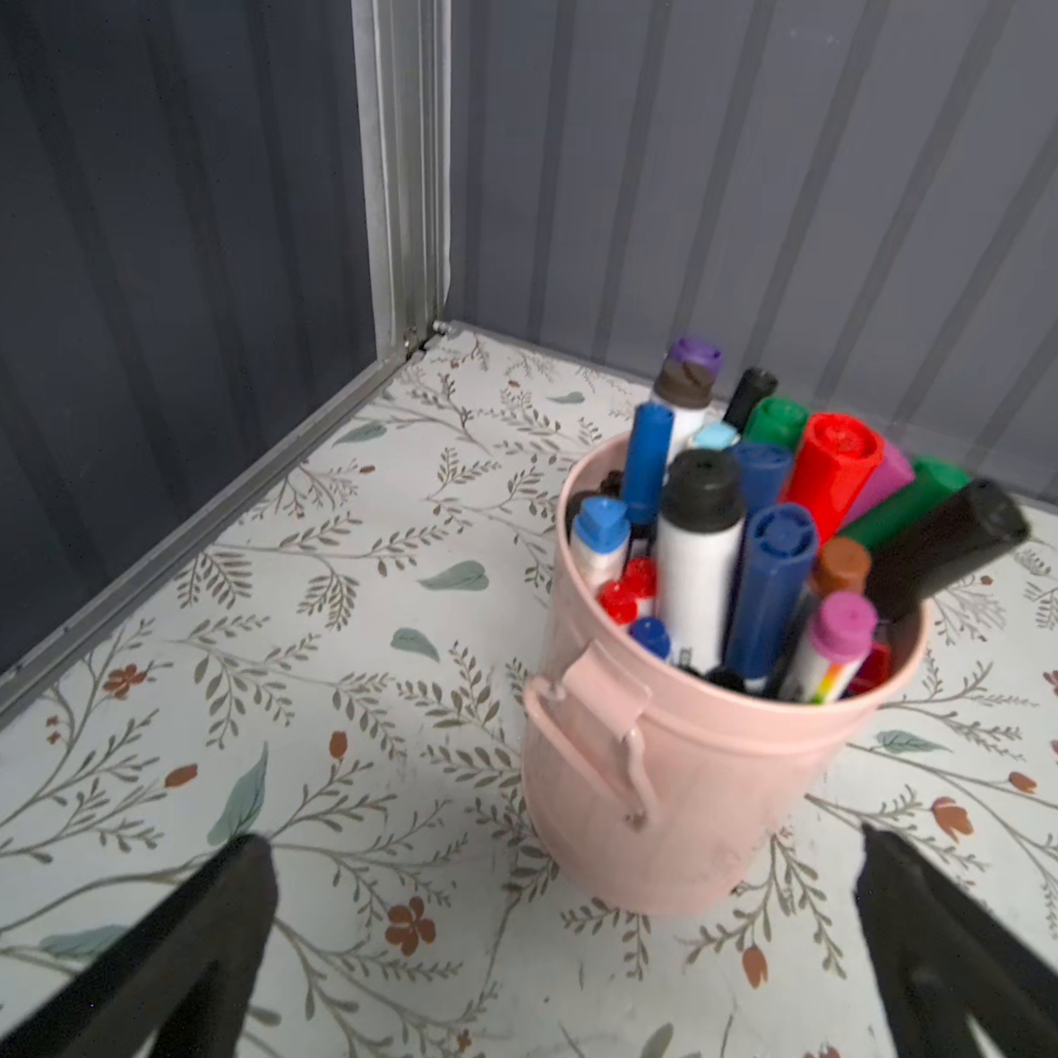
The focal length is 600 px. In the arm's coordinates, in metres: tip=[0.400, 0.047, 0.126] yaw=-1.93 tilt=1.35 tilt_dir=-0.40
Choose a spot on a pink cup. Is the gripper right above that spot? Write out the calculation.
Pink cup: pixel (672, 769)
Spot straight below the gripper: (501, 1045)
Gap right in the picture: about 0.030 m
Gap up in the picture: about 0.031 m
Picture right, in the arm's axes = (cos(yaw), sin(yaw)) = (cos(-1.93), sin(-1.93)) = (-0.352, -0.936)
Picture up, in the arm's axes = (-sin(yaw), cos(yaw)) = (0.936, -0.352)
Move = gap right * picture right + gap up * picture up = 0.030 * (-0.352, -0.936) + 0.031 * (0.936, -0.352) = (0.018, -0.039) m
New position = tip + move = (0.400, 0.047) + (0.018, -0.039) = (0.418, 0.008) m
Distance to move = sqrt(0.018^2 + (-0.039)^2) = 0.043 m
Lined up (within 0.02 m)? 0.043 >= 0.02, so no
